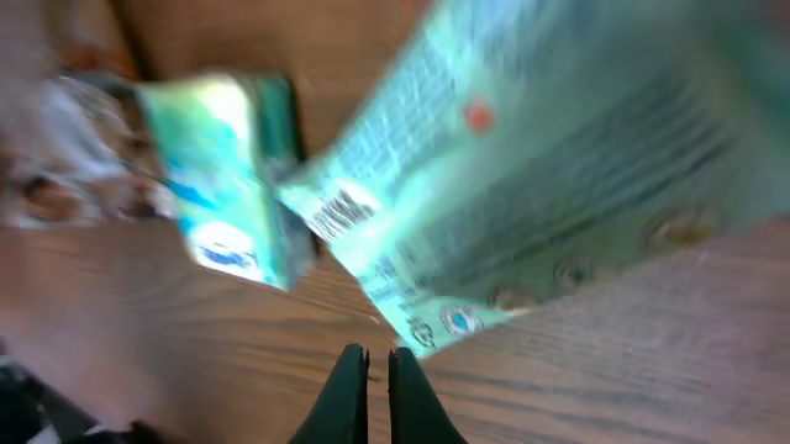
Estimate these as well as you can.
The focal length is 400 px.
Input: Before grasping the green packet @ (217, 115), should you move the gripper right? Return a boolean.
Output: False
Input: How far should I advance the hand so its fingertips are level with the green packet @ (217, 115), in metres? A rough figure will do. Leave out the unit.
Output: 0.06
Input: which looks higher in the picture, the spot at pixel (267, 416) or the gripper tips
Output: The gripper tips
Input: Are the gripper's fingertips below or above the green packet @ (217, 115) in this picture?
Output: Below
